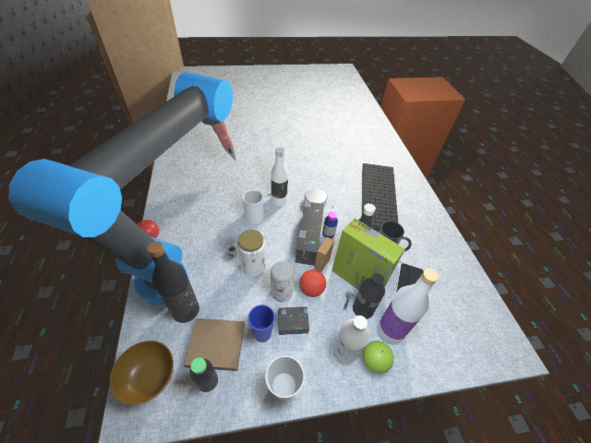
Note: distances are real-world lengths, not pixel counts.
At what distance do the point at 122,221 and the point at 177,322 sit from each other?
355 mm

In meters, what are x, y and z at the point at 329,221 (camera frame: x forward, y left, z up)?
(1.020, -0.109, 0.002)

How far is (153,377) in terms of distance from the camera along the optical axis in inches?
30.06

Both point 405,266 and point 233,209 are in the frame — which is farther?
point 233,209

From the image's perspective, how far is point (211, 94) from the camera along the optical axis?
2.692 ft

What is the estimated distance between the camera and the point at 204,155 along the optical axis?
4.375ft

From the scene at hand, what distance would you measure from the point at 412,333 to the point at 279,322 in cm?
37.2

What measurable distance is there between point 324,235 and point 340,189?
0.25 metres

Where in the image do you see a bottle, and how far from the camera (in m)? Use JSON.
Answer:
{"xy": [369, 296], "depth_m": 0.803}

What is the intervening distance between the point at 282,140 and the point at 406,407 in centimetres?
141.3

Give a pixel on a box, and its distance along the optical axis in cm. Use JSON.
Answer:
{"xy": [293, 320], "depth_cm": 85.0}

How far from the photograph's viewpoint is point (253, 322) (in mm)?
816

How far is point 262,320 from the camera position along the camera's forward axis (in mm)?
841

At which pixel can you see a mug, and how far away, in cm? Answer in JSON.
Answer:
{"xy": [253, 209], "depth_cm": 104.6}

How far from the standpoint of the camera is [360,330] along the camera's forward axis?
68.3 centimetres

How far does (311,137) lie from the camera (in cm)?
146.2

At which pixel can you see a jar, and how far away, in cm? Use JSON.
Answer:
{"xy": [251, 252], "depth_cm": 86.9}

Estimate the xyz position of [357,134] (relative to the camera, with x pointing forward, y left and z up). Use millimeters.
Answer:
(1497, -297, 416)

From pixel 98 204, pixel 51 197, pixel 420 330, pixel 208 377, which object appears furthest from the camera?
pixel 420 330

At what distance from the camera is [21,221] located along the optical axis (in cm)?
214.5

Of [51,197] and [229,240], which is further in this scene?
[229,240]
